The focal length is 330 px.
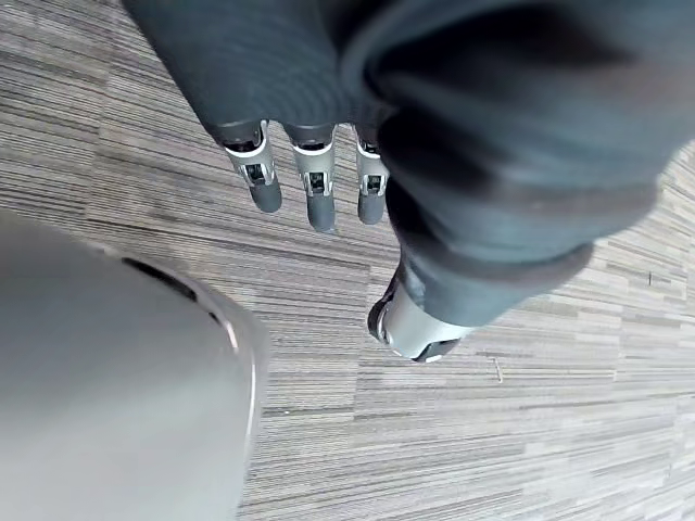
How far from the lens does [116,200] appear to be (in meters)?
0.436

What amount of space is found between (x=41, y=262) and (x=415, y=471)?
738mm

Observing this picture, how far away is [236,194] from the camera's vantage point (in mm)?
501

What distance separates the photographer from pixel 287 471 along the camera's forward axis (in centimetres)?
55.6

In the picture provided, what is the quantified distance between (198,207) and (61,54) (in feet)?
0.786

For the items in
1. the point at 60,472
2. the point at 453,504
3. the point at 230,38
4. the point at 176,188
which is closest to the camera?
the point at 230,38

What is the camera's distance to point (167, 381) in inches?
5.09

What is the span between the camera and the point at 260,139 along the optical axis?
126 millimetres

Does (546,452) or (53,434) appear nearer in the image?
(53,434)

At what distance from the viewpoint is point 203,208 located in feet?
1.579

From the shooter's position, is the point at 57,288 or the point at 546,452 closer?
the point at 57,288

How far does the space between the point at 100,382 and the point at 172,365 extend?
0.094 feet

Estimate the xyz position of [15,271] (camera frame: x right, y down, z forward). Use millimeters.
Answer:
(-108, -1, 104)

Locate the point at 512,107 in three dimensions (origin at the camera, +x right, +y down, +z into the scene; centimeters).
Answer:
(2.5, -2.7, 5.2)

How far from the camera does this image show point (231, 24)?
0.214 feet

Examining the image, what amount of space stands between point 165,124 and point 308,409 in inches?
19.40

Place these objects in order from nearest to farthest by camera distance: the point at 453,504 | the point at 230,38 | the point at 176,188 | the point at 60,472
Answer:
the point at 230,38
the point at 60,472
the point at 176,188
the point at 453,504

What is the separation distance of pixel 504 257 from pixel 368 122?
49 millimetres

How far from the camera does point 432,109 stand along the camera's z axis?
6.0 centimetres

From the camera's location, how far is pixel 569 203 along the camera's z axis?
6.2 cm

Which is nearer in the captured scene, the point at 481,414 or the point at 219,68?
the point at 219,68

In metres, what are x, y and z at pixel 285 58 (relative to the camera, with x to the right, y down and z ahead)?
(-0.015, -0.046, 0.069)

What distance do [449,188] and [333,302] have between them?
1.707 feet
